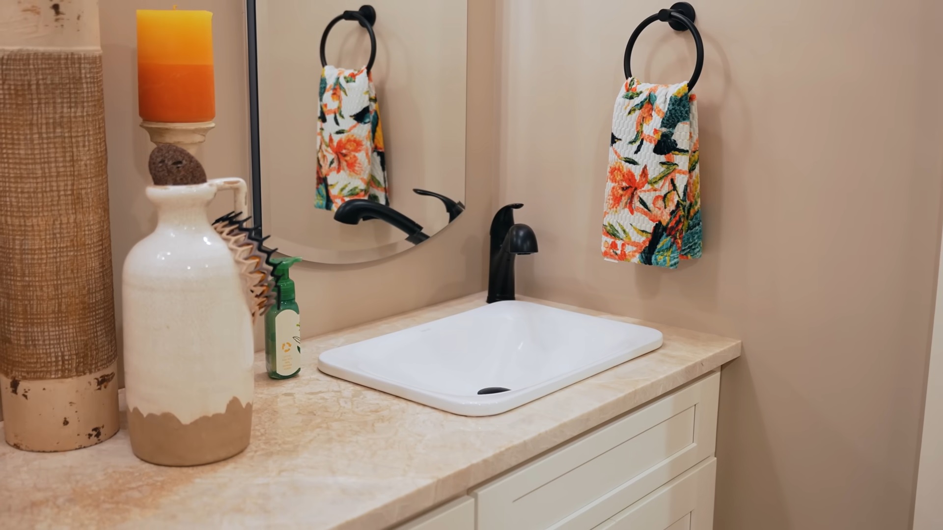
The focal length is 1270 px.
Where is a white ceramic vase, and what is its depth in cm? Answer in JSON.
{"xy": [188, 334], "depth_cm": 152.9}
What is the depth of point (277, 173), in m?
1.959
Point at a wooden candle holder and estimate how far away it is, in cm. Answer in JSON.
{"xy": [178, 134], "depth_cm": 167.6}
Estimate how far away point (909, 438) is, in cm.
192.7
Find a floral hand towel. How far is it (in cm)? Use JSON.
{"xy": [653, 177], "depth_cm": 204.9}
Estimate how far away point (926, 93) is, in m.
1.839
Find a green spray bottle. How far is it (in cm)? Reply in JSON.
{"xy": [283, 325], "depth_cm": 183.6}
